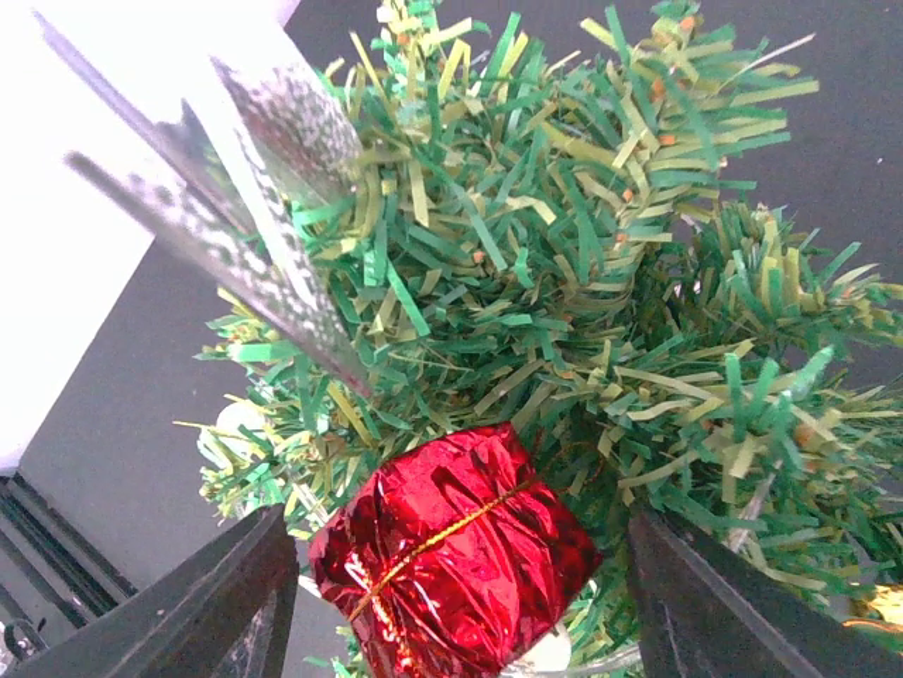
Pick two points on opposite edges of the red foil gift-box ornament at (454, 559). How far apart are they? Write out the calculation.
Real size ≈ 3.9 cm
Endpoints: (354, 631), (551, 491)
Apparent size = √((551 - 354)² + (631 - 491)²) = 242 px
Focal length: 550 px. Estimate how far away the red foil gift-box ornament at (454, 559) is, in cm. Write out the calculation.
Depth = focal length · real size / apparent size = 550 · 3.9 / 242 = 8.9 cm
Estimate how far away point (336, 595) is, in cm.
9.1
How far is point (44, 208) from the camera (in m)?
0.54
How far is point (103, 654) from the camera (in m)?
0.05
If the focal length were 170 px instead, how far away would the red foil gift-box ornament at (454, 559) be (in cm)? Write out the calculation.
Depth = focal length · real size / apparent size = 170 · 3.9 / 242 = 2.7 cm
